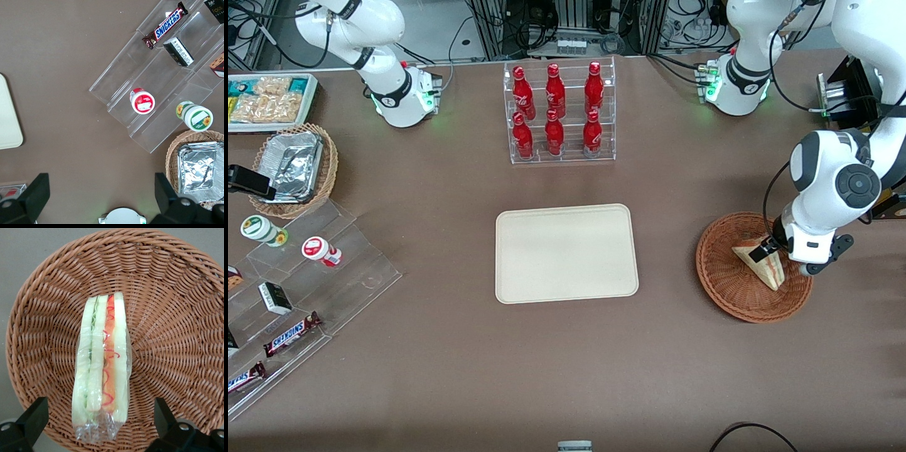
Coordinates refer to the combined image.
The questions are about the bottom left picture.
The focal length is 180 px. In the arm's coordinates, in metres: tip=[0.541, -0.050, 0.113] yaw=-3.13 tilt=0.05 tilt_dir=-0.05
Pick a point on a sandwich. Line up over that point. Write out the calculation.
Sandwich: at (101, 368)
Spot straight below the gripper: (102, 400)
Offset right in the picture ~ -0.002 m
Offset up in the picture ~ 0.027 m
Picture right, in the arm's axes = (cos(yaw), sin(yaw)) = (cos(-3.13), sin(-3.13)) = (-1.000, -0.012)
Picture up, in the arm's axes = (-sin(yaw), cos(yaw)) = (0.012, -1.000)
Move = offset right * picture right + offset up * picture up = -0.002 * (-1.000, -0.012) + 0.027 * (0.012, -1.000) = (0.002, -0.027) m
Target = tip + move = (0.541, -0.050) + (0.002, -0.027) = (0.543, -0.077) m
Length of the move = sqrt(0.002**2 + (-0.027)**2) = 0.027 m
Lined up to begin with (within 0.02 m)? 0.027 >= 0.02, so no
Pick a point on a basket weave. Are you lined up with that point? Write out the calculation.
Basket weave: at (185, 344)
Spot straight below the gripper: (102, 400)
Offset right in the picture ~ 0.104 m
Offset up in the picture ~ 0.033 m
Picture right, in the arm's axes = (cos(yaw), sin(yaw)) = (cos(-3.13), sin(-3.13)) = (-1.000, -0.012)
Picture up, in the arm's axes = (-sin(yaw), cos(yaw)) = (0.012, -1.000)
Move = offset right * picture right + offset up * picture up = 0.104 * (-1.000, -0.012) + 0.033 * (0.012, -1.000) = (-0.104, -0.034) m
Target = tip + move = (0.541, -0.050) + (-0.104, -0.034) = (0.437, -0.084) m
Length of the move = sqrt((-0.104)**2 + (-0.034)**2) = 0.109 m
Lined up (within 0.02 m)? 0.109 >= 0.02, so no
